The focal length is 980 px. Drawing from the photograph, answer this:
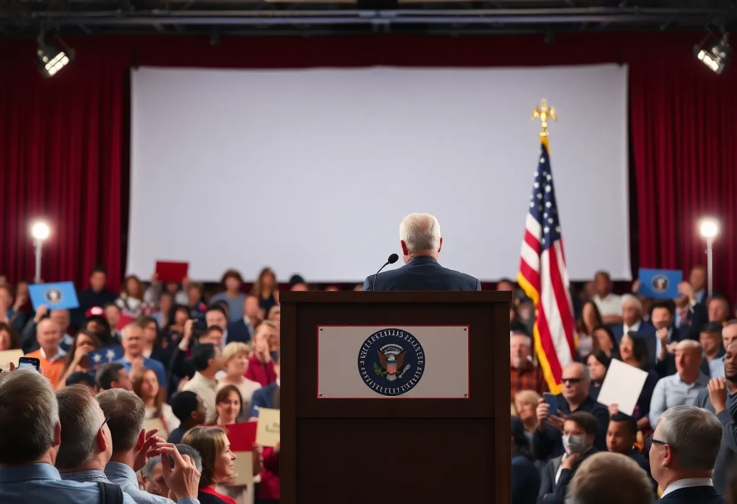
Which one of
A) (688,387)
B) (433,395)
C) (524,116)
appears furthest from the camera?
(524,116)

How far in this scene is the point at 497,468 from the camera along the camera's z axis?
7.84ft

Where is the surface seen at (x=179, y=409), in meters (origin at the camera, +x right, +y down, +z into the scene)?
(-0.96, 0.80, 4.95)

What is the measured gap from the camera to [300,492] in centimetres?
242

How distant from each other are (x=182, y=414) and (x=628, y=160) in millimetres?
8880

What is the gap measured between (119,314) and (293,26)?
190 inches

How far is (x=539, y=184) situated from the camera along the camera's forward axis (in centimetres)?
792

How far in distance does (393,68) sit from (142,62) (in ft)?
10.6

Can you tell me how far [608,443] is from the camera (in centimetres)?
517

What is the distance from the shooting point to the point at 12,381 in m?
2.33

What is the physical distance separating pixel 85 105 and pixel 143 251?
6.86 feet

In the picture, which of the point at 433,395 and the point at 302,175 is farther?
the point at 302,175

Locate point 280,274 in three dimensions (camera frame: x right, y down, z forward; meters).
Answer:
(-1.08, 0.28, 12.10)

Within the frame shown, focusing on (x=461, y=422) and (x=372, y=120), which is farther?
(x=372, y=120)

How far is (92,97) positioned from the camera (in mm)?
12562

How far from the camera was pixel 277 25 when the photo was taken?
40.9 ft

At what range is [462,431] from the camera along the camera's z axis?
242 centimetres

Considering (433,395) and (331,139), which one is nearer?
(433,395)

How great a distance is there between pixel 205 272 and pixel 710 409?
778cm

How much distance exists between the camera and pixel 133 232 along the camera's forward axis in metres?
12.3

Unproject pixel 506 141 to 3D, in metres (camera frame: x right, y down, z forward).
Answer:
(1.71, -1.36, 12.05)

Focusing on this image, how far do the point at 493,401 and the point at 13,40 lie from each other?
11824 millimetres

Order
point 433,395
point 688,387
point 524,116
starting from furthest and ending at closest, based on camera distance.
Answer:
point 524,116, point 688,387, point 433,395
